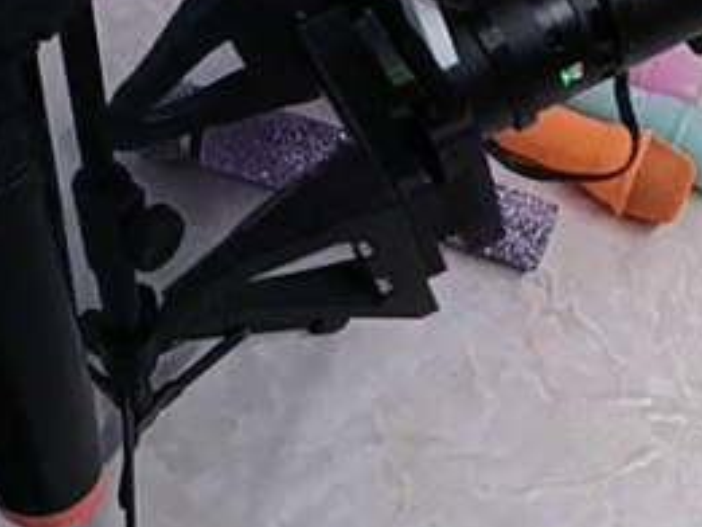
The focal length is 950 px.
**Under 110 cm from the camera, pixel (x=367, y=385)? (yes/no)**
yes

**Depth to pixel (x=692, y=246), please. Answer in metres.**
0.519 m

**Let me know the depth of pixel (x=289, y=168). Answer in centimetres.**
49.0 cm

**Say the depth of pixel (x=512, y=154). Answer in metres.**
0.537 m

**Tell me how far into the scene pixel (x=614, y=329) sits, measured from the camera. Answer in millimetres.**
474 mm

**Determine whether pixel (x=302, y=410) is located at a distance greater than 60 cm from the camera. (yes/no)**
no

